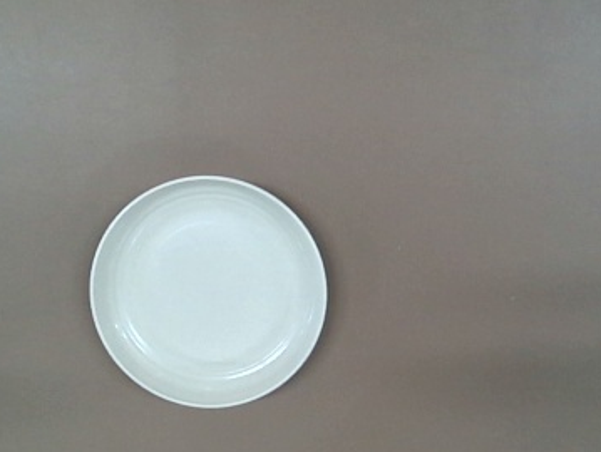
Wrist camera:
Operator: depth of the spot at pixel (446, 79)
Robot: around 53.9 centimetres
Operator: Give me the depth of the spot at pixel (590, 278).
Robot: around 55.7 centimetres
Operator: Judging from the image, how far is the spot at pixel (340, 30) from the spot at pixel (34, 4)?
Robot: around 25.4 centimetres
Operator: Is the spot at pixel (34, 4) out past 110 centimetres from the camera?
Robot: no
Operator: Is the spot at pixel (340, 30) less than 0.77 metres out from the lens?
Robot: yes
